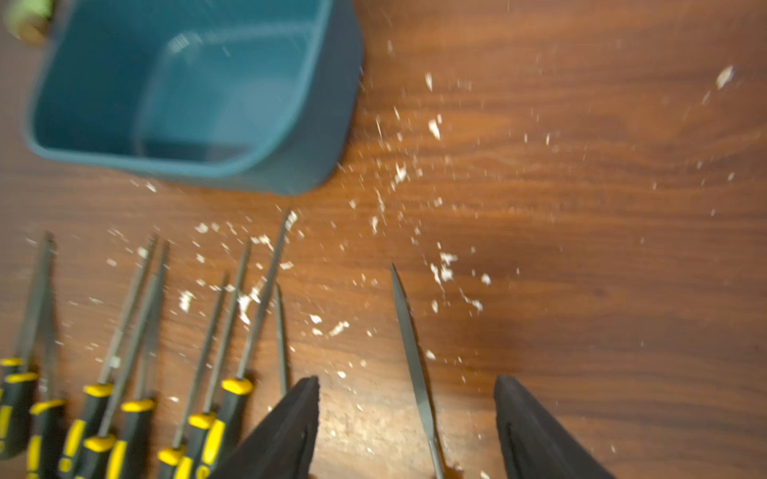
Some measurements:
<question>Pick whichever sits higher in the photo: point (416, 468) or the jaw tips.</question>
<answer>the jaw tips</answer>
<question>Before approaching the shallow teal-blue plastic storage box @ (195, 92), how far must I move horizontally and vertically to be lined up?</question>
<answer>left: 199 mm and up: 91 mm</answer>
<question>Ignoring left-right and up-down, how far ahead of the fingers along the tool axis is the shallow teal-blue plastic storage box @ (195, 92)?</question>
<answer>approx. 233 mm</answer>
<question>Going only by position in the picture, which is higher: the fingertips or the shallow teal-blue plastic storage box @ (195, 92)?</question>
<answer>the shallow teal-blue plastic storage box @ (195, 92)</answer>
